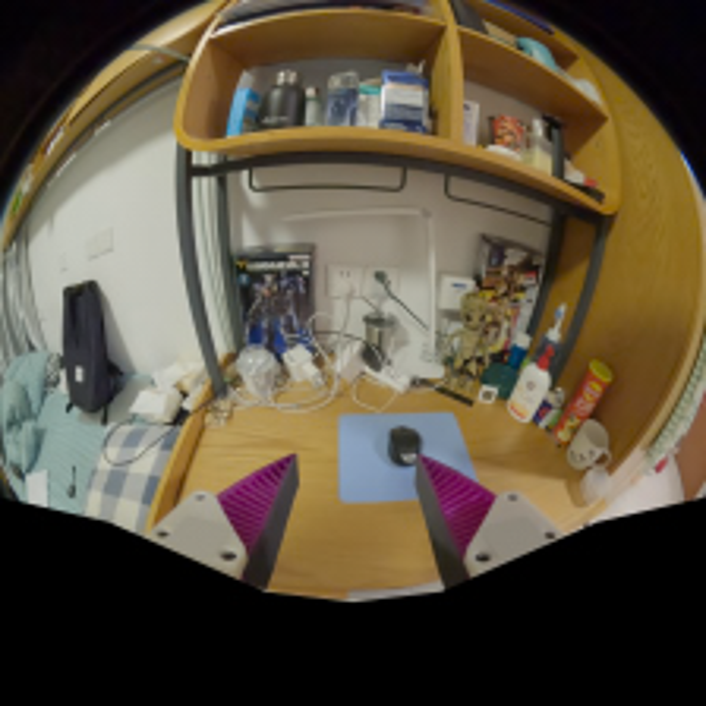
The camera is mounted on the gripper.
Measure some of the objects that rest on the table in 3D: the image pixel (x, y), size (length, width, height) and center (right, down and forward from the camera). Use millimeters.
white power strip: [395, 379], [112, 36, 39], [85, 68, 670] mm

